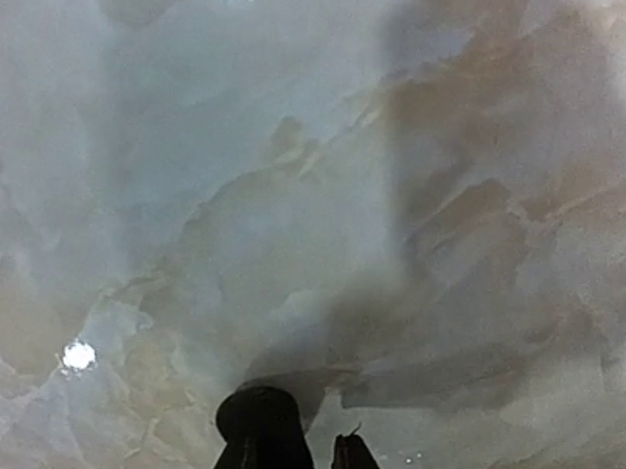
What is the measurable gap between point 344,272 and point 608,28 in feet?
0.22

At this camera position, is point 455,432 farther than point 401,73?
Yes

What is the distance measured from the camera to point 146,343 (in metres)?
0.11

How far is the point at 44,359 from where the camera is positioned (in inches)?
4.54

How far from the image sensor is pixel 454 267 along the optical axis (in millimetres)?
97

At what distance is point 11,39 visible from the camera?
88 millimetres

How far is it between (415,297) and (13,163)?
0.281 feet

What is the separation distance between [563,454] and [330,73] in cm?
10.4

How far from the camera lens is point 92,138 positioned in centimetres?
9.4

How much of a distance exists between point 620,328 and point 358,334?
0.186 feet

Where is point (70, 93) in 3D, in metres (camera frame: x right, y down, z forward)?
(-0.046, -0.026, 0.091)

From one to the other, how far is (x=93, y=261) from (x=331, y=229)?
0.05m

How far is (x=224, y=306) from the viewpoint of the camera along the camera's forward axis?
104mm

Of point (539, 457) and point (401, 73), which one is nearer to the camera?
point (401, 73)

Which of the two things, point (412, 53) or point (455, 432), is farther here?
point (455, 432)

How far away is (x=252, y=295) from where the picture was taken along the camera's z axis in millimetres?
103

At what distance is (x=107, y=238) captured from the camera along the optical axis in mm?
101

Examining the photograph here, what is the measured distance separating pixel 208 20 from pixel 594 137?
2.82 inches

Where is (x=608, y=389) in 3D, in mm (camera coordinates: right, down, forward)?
(67, 36, 105)

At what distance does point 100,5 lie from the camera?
8.4cm

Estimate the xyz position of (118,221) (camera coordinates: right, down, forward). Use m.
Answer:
(-0.038, -0.002, 0.100)
